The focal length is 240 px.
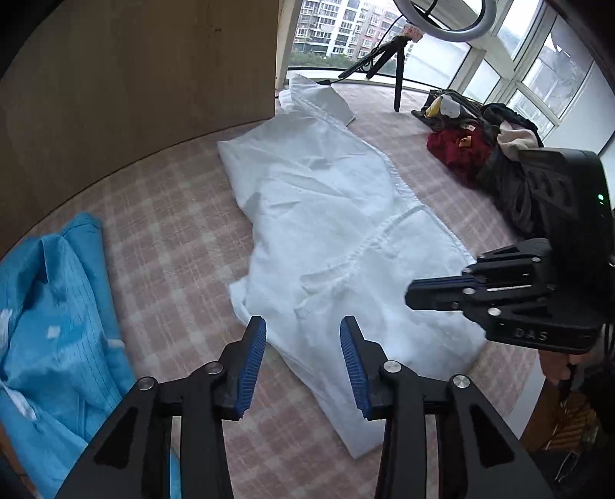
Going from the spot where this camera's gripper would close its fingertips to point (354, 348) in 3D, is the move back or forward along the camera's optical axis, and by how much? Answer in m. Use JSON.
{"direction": "back", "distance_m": 0.038}

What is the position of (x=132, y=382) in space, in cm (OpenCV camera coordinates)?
(-13.2, 9.6, 12.8)

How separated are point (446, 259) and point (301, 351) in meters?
0.187

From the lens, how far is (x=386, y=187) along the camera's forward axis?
25.7 cm

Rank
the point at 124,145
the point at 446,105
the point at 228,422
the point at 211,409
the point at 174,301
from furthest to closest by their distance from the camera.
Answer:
the point at 446,105 > the point at 124,145 > the point at 174,301 > the point at 228,422 > the point at 211,409

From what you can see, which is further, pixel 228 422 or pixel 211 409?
pixel 228 422

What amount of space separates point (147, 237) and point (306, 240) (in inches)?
6.14

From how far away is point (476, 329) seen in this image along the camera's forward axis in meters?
0.202

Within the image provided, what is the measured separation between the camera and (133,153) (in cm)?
22.7

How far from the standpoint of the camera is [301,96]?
0.297 meters

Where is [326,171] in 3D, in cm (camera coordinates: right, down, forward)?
(2.7, -10.1, 25.8)

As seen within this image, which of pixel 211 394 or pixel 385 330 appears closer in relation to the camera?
pixel 211 394

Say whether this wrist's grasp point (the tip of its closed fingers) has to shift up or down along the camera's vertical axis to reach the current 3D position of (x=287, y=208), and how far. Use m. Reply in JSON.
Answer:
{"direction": "up", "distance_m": 0.077}

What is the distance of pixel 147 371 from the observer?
144 millimetres

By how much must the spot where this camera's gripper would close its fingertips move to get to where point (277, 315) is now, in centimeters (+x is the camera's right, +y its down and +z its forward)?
(-1.7, 0.4, 2.6)

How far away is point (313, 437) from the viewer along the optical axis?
14.7 centimetres

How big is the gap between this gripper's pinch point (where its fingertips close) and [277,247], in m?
0.063

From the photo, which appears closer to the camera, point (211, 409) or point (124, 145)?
point (211, 409)

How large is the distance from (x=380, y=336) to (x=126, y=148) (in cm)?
35.2

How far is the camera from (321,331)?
0.497ft

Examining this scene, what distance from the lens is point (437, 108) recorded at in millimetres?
358

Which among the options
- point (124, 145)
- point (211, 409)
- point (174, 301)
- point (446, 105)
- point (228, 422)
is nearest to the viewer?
point (211, 409)

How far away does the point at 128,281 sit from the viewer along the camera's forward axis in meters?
0.172

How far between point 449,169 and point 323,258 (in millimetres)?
349

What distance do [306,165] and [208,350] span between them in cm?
21.6

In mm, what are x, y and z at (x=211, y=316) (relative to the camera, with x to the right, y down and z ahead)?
(-74, 46, 177)

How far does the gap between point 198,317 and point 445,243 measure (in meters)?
0.265
